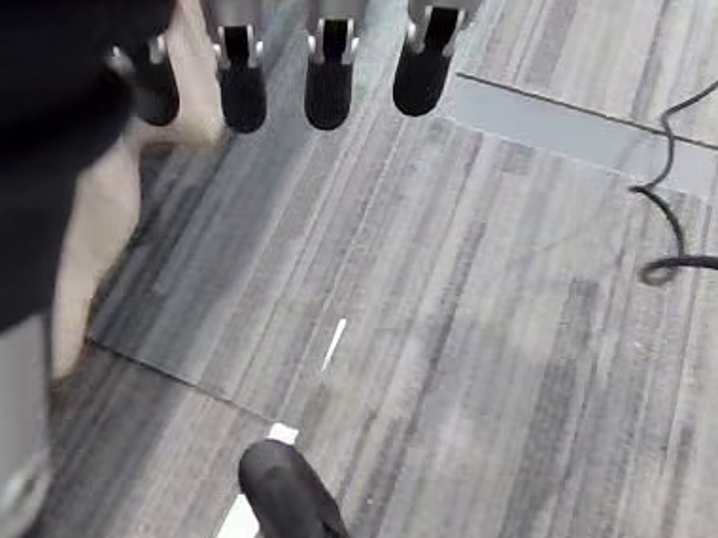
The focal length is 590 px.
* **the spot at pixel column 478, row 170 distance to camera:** 0.70 m
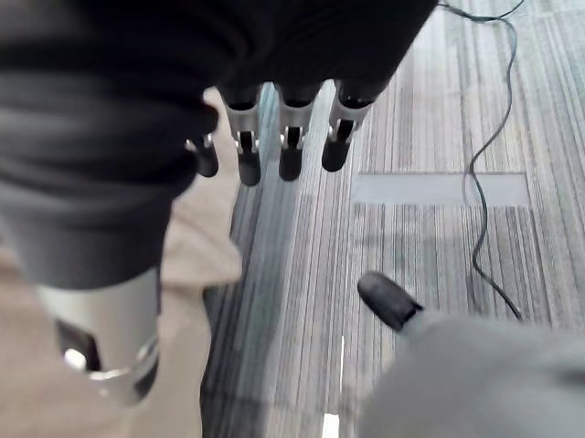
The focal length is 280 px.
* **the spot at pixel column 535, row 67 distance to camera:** 0.66 m
